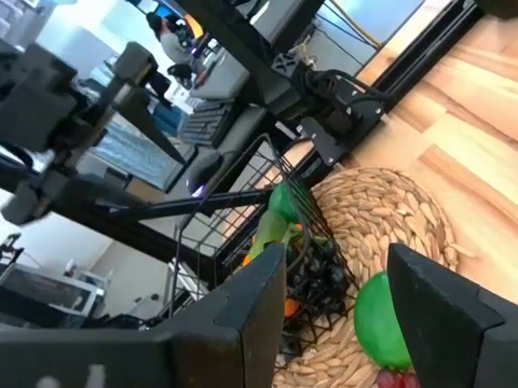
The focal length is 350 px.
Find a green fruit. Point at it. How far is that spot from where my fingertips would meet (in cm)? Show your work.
Where the fingertips would meet: at (341, 256), depth ≈ 10.9 cm
Green fruit: at (377, 324), depth ≈ 29.0 cm
Ahead = object depth - fingertip depth = 29.0 - 10.9 = 18.1 cm
Right of the fingertips ≈ 4.8 cm
Down from the fingertips ≈ 8.8 cm
Distance = √(ahead² + right² + down²) = √(18.1² + 4.8² + 8.8²) = 20.7 cm
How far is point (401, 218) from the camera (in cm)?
41.1
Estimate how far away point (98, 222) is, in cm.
54.0
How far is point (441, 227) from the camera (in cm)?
36.9
